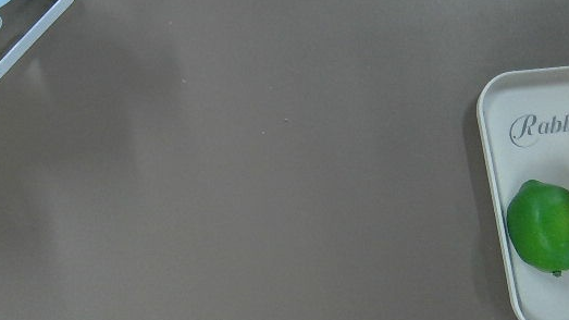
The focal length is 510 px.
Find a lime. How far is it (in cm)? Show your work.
Pixel: (545, 226)
Endpoints: (527, 264), (565, 188)
Apparent size = √((565 − 527)² + (264 − 188)²) = 85 px
Actual size ≈ 6.3 cm
Depth = focal length × actual size / apparent size = 510 × 6.3 / 85 = 37.8 cm
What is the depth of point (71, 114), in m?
0.409
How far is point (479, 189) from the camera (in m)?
0.418
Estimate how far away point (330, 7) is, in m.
0.432
